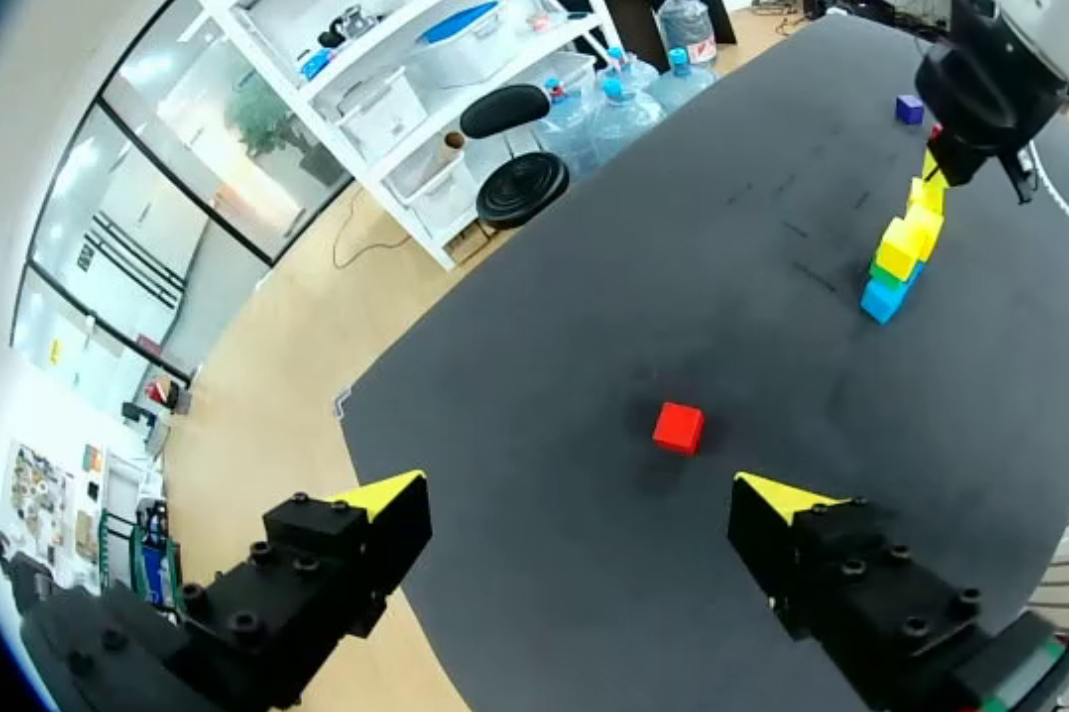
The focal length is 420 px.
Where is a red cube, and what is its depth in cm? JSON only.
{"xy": [677, 425], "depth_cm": 30.1}
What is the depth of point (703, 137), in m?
0.489
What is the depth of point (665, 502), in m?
0.303
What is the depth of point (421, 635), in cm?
101.8
